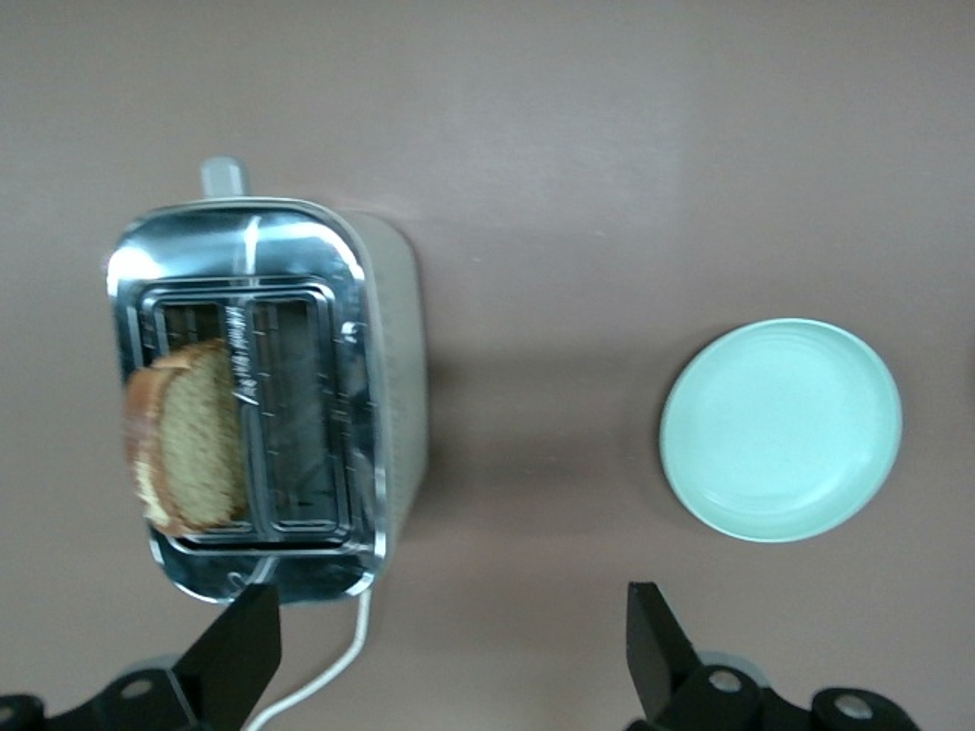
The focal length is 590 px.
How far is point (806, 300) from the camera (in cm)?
49.8
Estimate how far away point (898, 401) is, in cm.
48.8
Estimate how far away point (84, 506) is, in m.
0.56
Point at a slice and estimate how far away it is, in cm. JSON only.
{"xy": [185, 453], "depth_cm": 32.5}
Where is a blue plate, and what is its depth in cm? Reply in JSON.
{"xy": [780, 430], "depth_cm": 51.6}
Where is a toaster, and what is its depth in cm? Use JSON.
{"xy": [306, 288], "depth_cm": 32.8}
